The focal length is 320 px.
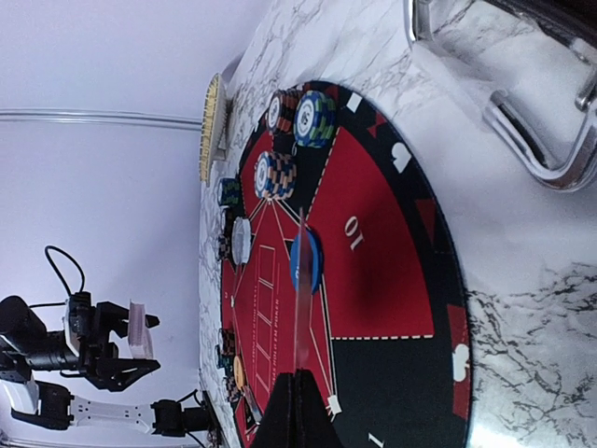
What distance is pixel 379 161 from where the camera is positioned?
16.3 centimetres

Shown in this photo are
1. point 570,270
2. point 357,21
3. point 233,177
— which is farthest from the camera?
point 233,177

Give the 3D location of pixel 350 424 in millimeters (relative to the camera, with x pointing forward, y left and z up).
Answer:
(167, -36, -123)

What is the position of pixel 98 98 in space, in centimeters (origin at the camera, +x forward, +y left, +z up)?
(70.0, 50.5, 32.2)

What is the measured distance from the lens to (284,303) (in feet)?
0.90

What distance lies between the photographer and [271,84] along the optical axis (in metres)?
0.34

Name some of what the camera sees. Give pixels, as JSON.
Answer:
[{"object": "blue disc", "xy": [316, 259]}]

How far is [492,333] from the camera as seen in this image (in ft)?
0.31

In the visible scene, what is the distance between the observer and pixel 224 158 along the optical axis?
22.40 inches

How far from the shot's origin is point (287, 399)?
0.07 metres

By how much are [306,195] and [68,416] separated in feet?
2.14

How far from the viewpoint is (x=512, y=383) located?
0.08 m

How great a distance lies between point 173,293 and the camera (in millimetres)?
862

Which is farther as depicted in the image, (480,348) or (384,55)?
(384,55)

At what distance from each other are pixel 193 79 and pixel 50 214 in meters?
0.55

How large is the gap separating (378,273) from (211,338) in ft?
1.94

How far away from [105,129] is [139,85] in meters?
0.24

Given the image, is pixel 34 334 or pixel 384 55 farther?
pixel 34 334
